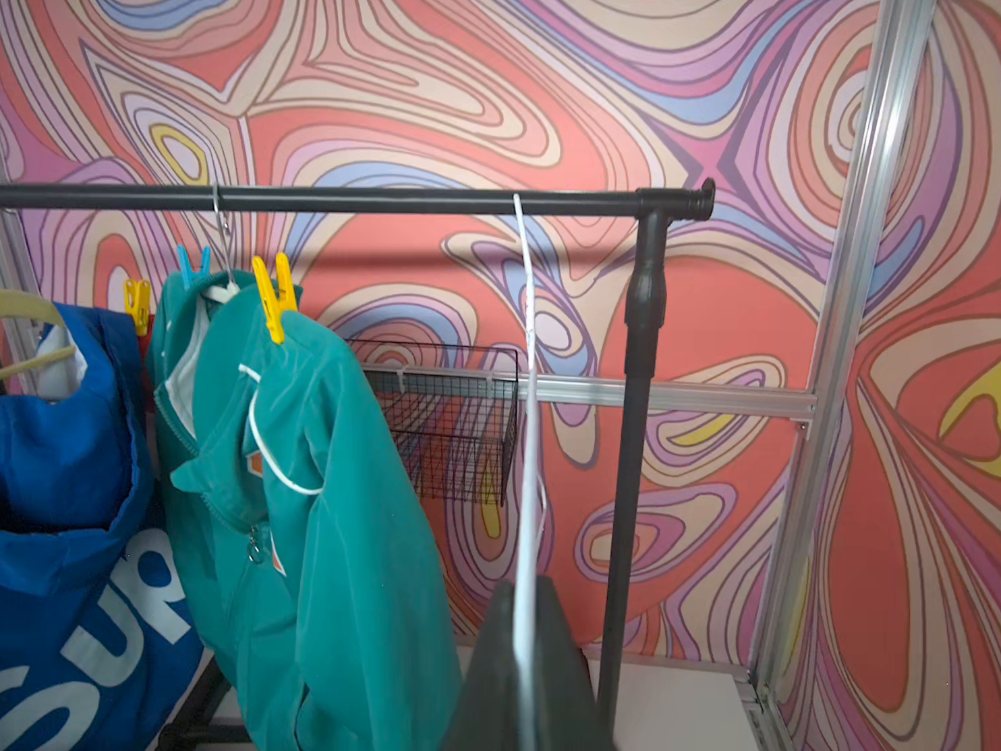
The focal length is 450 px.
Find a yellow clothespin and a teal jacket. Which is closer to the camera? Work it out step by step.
Yellow clothespin: at (135, 288), depth ≈ 48.6 cm
Teal jacket: at (239, 389), depth ≈ 34.1 cm
Comparison: 34.1 < 48.6
Closer: teal jacket
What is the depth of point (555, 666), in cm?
6.8
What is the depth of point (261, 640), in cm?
40.1
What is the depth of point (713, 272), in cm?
61.9
